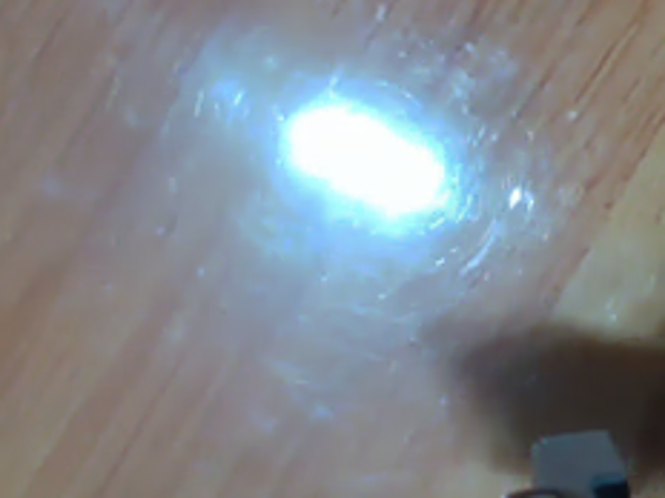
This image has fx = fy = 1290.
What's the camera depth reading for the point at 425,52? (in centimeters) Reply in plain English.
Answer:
The camera is separated from the point at 425,52 by 27.8 cm.
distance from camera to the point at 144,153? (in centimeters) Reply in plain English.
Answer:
The depth of the point at 144,153 is 29.1 cm.
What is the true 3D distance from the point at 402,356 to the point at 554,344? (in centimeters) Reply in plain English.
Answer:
The straight-line distance between the point at 402,356 and the point at 554,344 is 3.3 cm.
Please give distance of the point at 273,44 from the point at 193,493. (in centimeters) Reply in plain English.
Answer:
The point at 273,44 and the point at 193,493 sit about 10.1 cm from each other.
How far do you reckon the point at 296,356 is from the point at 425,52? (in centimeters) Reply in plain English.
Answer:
The Euclidean distance from the point at 296,356 to the point at 425,52 measures 7.2 cm.
